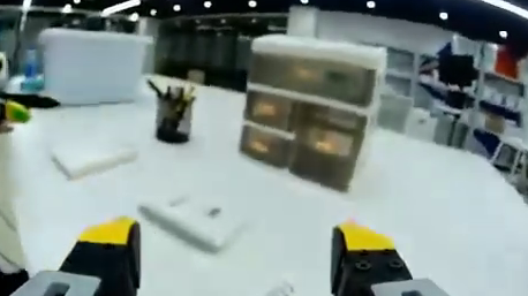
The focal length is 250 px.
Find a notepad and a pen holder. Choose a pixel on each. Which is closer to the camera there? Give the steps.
Notepad: pixel (81, 159), depth ≈ 32.2 cm
Pen holder: pixel (173, 113), depth ≈ 49.3 cm
Depths: 32.2 < 49.3
Closer: notepad
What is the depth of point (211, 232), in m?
0.232
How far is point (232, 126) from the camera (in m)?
0.705
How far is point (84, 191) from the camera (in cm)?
26.8
